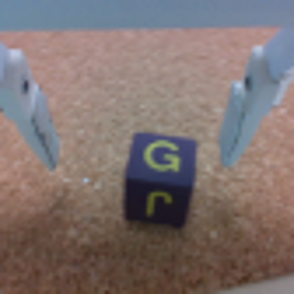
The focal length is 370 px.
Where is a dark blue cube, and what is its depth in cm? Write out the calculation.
Position in the image: (162, 176)
Opposite edges: (153, 222), (165, 139)
Apparent span = √((165 − 153)² + (222 − 139)²) = 84 px
Physical span ≈ 4.5 cm
Distance = focal length × physical span ÷ apparent span = 370 × 4.5 ÷ 84 = 19.8 cm
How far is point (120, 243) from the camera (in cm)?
19.1
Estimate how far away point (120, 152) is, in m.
0.237
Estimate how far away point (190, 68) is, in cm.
31.1
